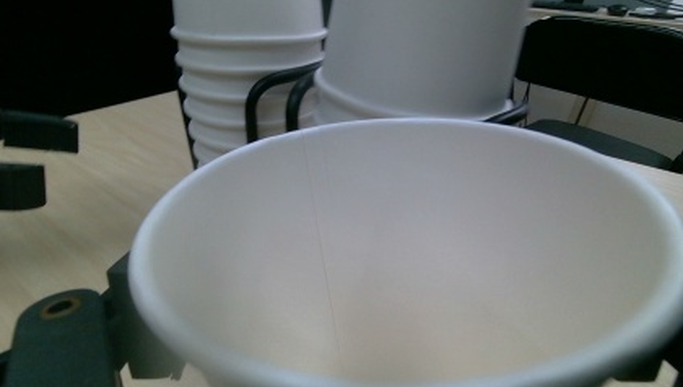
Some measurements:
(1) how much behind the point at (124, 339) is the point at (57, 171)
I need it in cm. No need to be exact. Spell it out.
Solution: twenty-seven centimetres
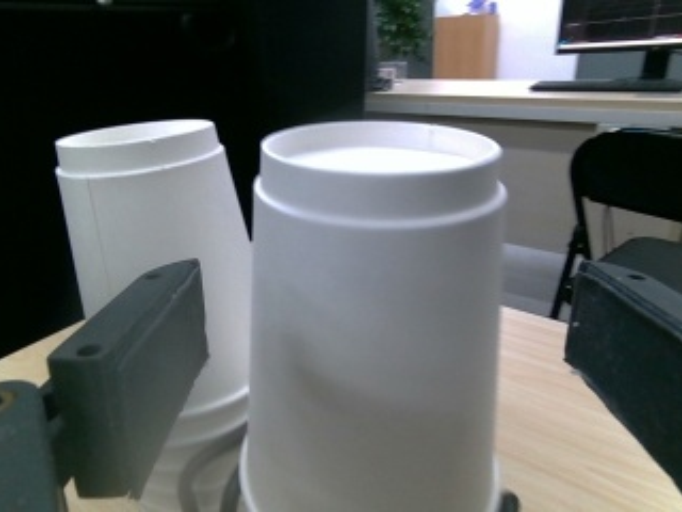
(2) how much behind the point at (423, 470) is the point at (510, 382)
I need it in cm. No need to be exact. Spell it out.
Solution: twenty-eight centimetres
